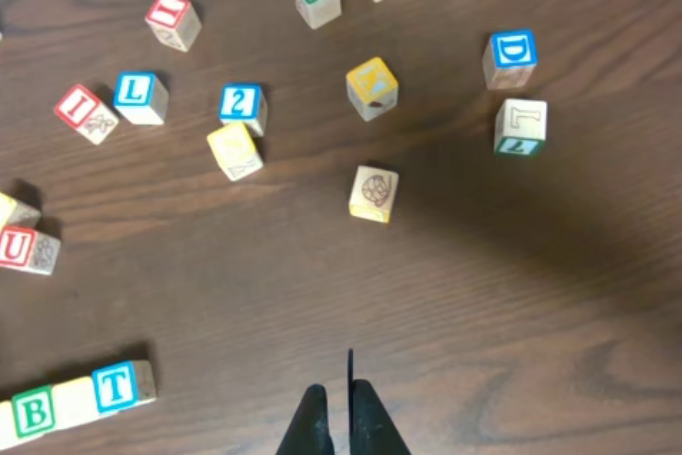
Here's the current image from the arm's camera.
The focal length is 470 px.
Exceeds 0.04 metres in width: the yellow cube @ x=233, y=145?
nope
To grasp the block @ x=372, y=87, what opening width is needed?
0.036 metres
